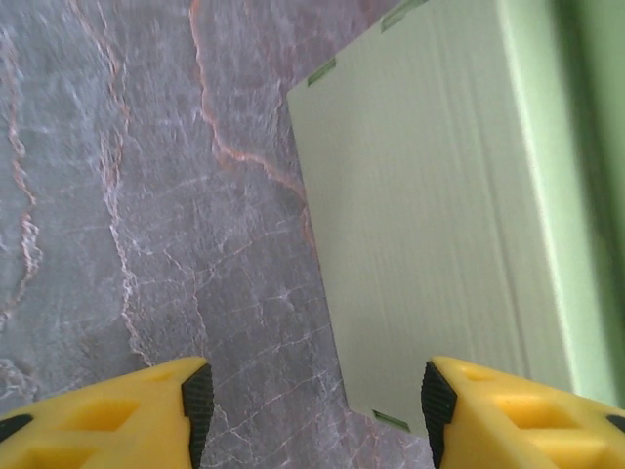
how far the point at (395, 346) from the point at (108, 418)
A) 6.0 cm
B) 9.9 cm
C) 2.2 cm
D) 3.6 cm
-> B
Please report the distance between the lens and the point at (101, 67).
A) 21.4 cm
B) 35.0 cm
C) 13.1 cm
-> C
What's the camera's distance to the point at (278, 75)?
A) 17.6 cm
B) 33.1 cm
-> A
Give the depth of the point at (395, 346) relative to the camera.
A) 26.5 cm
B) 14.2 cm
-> B
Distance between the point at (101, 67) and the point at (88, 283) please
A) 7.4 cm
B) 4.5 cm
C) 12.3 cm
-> A
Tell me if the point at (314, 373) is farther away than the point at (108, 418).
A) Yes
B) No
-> A
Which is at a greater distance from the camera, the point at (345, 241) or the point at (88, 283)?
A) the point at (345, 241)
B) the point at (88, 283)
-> A
